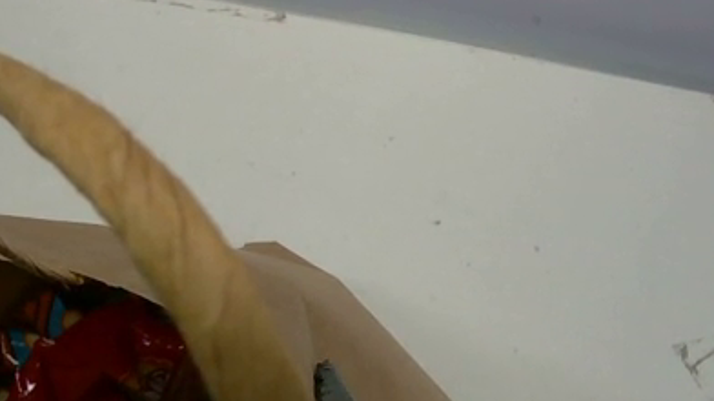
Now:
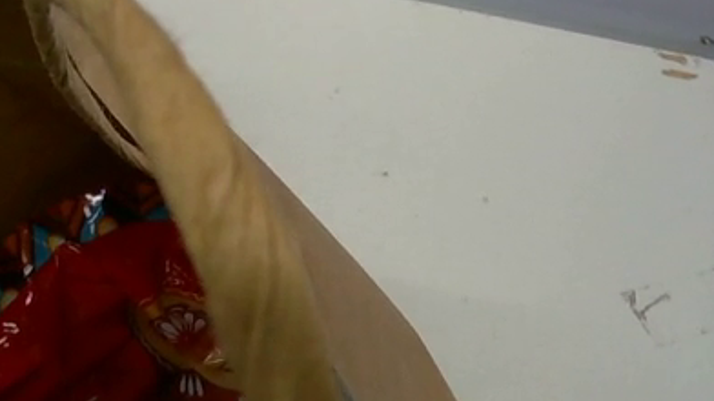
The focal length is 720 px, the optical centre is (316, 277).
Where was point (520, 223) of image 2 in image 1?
[571, 273]
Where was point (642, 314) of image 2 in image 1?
[693, 368]
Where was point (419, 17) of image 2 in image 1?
[473, 64]
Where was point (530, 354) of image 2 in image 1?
out of view
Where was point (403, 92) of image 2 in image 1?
[456, 139]
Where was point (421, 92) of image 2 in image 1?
[474, 139]
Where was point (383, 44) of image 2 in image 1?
[437, 91]
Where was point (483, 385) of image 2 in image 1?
out of view
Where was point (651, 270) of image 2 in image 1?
[703, 323]
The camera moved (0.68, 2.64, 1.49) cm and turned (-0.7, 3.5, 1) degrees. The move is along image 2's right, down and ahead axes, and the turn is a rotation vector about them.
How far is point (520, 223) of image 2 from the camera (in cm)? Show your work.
Match in image 1: (571, 273)
Lens distortion: small
Corrected for the turn = (571, 273) rotated by (0.7, -3.5, -1) degrees = (522, 260)
Parallax in y = 260 - 223 = 37 px
Pixels from centre = 260 - 277 = -17 px
Depth = (focal length * move down - pixels from centre * move ahead) / parallax = (720 * 2.64 - (-17) * 1.49) / 37 = (1900.8 - (-25.33)) / 37 = 1926.13 / 37 = 52.1 cm
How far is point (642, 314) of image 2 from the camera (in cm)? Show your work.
Match in image 1: (693, 368)
Lens distortion: small
Corrected for the turn = (693, 368) rotated by (0.7, -3.5, -1) degrees = (640, 351)
Parallax in y = 351 - 314 = 37 px
Pixels from centre = 351 - 277 = 74 px
Depth = (focal length * move down - pixels from centre * move ahead) / parallax = (720 * 2.64 - 74 * 1.49) / 37 = (1900.8 - 110.26) / 37 = 1790.54 / 37 = 48.4 cm
